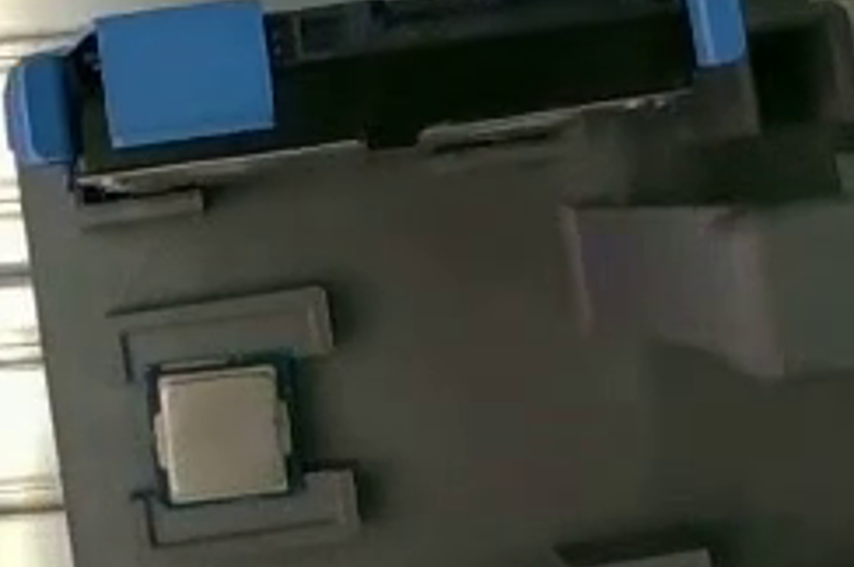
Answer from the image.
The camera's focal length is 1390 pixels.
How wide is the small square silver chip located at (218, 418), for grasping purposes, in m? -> Approximately 0.034 metres
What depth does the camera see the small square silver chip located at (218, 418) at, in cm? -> Approximately 35.2 centimetres
